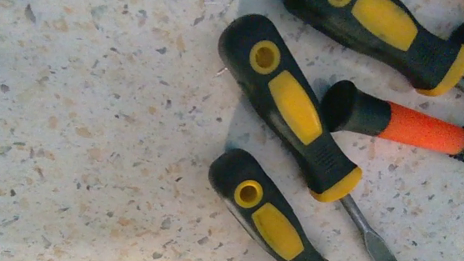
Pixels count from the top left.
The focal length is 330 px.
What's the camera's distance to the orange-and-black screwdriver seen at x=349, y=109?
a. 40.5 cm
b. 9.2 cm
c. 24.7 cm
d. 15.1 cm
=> b. 9.2 cm
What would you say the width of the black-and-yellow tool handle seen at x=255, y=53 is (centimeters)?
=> 1.5 cm
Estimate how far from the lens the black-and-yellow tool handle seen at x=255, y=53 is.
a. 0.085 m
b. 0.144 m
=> a. 0.085 m
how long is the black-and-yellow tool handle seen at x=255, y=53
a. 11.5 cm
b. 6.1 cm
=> b. 6.1 cm
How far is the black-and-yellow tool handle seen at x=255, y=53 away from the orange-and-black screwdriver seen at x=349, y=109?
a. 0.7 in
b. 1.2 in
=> b. 1.2 in
